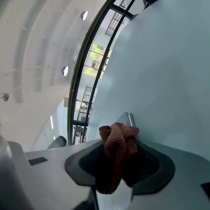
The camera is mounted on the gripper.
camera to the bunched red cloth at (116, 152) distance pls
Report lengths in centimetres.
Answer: The bunched red cloth at (116, 152) sits about 7 centimetres away.
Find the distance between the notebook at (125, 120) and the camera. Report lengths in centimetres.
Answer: That's 14 centimetres.
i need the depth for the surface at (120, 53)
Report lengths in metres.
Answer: Close to 0.32 metres.
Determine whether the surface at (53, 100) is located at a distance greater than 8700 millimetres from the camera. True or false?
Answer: False
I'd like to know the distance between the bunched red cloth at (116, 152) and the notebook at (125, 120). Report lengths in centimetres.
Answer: About 8 centimetres apart.
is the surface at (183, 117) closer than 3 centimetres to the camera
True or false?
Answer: False
